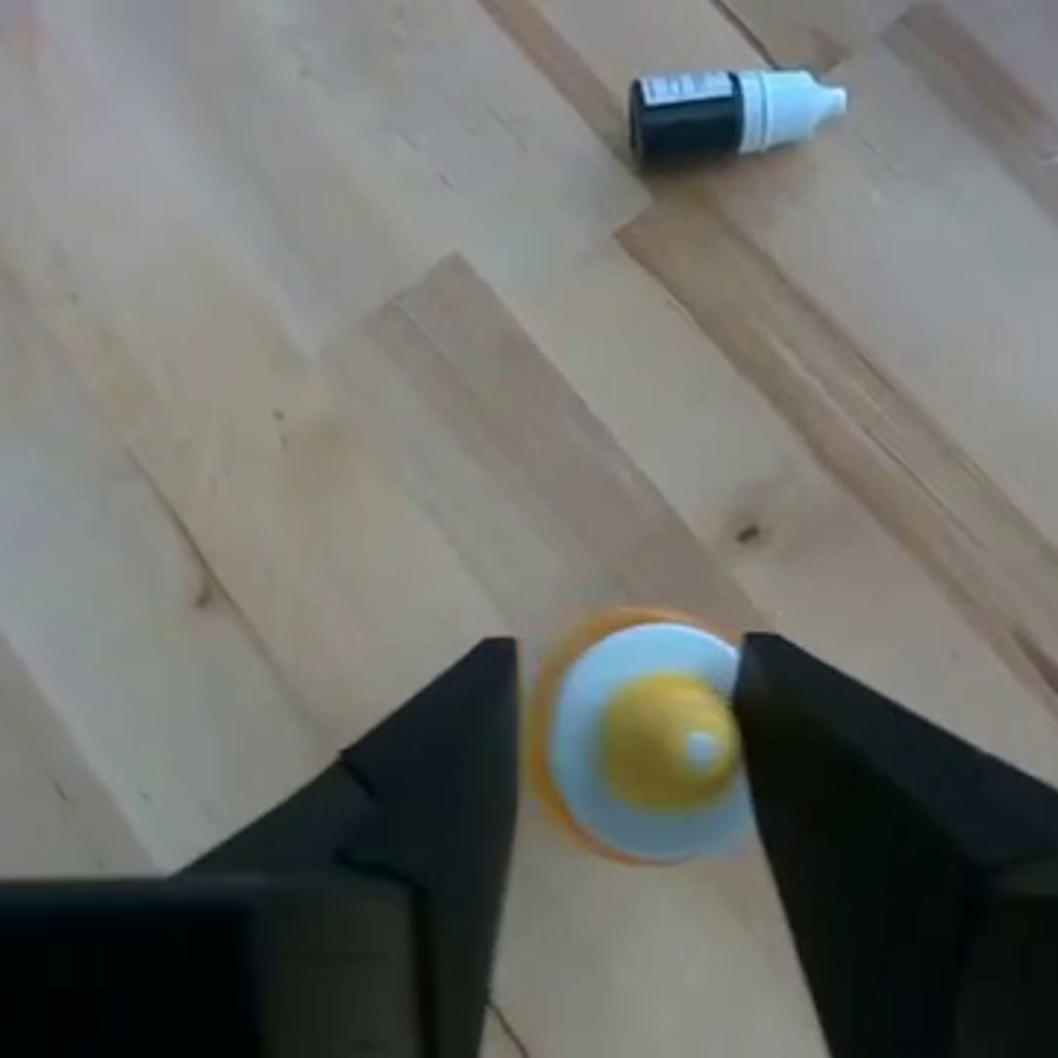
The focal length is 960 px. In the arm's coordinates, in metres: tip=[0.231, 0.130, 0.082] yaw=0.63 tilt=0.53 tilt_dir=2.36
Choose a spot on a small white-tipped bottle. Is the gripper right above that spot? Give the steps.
Small white-tipped bottle: at (724, 113)
Where the gripper would land: (653, 685)
Error right in the picture ≈ 0.017 m
Error up in the picture ≈ 0.124 m
Picture right, in the arm's axes = (cos(yaw), sin(yaw)) = (cos(0.63), sin(0.63)) = (0.808, 0.589)
Picture up, in the arm's axes = (-sin(yaw), cos(yaw)) = (-0.589, 0.808)
Move = error right * picture right + error up * picture up = 0.017 * (0.808, 0.589) + 0.124 * (-0.589, 0.808) = (-0.059, 0.110) m
Target = tip + move = (0.231, 0.130) + (-0.059, 0.110) = (0.172, 0.240) m
Length of the move = sqrt((-0.059)^2 + 0.110^2) = 0.125 m
Lined up (within 0.02 m)? 0.125 >= 0.02, so no
